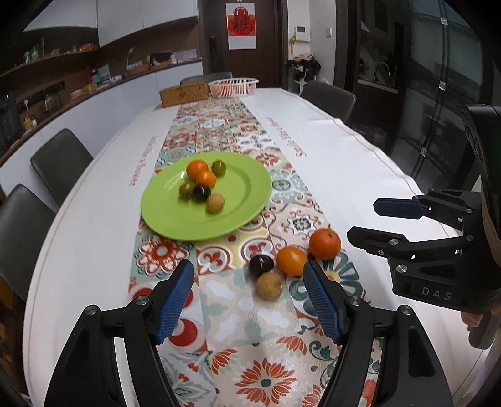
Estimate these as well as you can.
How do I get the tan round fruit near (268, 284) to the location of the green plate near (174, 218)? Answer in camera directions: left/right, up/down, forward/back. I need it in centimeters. left: 13.1 cm, up: 6.4 cm, forward: 9.1 cm
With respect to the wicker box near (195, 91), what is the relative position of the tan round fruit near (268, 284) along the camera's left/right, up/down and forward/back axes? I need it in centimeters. right: 28.8 cm, down: 69.0 cm, back: 62.9 cm
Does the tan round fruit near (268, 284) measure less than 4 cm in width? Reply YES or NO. YES
